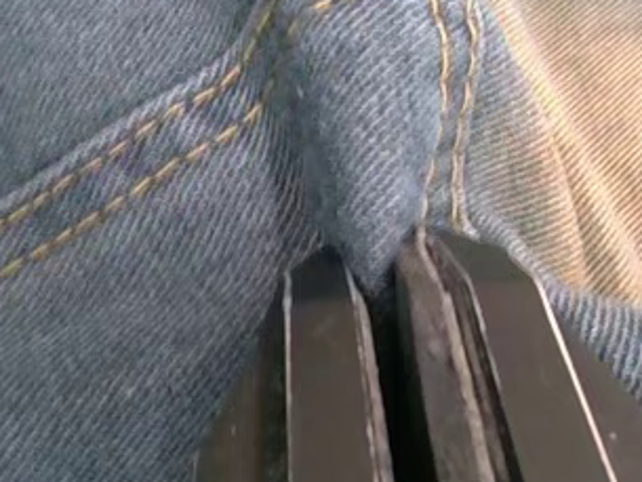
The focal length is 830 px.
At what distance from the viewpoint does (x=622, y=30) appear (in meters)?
0.135

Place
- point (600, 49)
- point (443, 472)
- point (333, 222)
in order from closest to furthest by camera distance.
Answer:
point (443, 472) → point (333, 222) → point (600, 49)

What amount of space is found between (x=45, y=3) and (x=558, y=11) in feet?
0.262

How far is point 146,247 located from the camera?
0.102 meters

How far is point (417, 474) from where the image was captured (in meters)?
0.064

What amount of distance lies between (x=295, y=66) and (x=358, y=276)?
1.11 inches

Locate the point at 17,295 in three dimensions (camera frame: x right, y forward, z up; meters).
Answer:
(-0.038, 0.101, -0.007)

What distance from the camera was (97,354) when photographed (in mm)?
98

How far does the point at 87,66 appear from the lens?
0.359 feet

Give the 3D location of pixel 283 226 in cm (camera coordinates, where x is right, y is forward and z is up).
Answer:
(-0.5, 10.0, 0.2)

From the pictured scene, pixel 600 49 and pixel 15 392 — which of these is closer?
pixel 15 392

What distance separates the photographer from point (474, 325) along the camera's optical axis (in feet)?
0.237

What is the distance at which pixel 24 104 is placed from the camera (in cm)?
10.9

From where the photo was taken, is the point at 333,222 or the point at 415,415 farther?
the point at 333,222

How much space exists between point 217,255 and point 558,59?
6.5 centimetres

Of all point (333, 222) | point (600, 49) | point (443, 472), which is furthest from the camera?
point (600, 49)

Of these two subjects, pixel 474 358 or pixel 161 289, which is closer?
pixel 474 358

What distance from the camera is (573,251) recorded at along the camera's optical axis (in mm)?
109

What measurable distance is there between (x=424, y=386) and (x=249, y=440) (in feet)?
0.048

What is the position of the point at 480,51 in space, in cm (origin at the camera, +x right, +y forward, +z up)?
(2.0, 10.6, 2.4)

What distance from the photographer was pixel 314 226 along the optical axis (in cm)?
9.7

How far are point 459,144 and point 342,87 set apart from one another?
17 millimetres
